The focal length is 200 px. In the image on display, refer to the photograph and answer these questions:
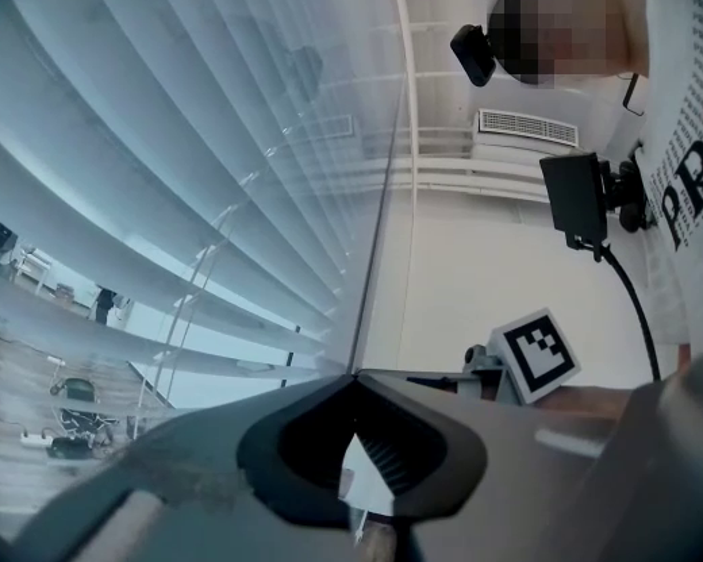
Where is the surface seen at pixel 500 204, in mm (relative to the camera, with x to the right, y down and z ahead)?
(1655, -819, 1877)

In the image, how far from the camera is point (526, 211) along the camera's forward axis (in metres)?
1.79

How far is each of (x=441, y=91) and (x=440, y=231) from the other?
53.01 inches

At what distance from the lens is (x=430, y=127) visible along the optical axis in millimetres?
1623

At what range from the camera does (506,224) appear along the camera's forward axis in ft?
5.80

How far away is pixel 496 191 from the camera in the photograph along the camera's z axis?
160.6 centimetres

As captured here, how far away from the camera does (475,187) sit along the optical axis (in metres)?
1.62

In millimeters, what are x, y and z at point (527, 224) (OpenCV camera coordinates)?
(1870, -564, 1726)

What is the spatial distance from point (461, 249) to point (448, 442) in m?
2.00

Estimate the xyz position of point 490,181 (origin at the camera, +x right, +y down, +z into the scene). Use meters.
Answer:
(1.284, -0.896, 1.549)

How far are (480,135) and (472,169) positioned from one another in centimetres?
30.7

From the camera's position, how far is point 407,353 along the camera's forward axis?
1473 mm

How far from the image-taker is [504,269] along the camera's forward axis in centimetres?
159.4

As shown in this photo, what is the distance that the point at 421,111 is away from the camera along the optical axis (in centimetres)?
155.6

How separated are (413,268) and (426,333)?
0.57 meters

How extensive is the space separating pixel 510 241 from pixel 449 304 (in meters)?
0.96

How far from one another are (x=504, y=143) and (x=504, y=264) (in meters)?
1.08

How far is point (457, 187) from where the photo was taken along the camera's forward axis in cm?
165.4
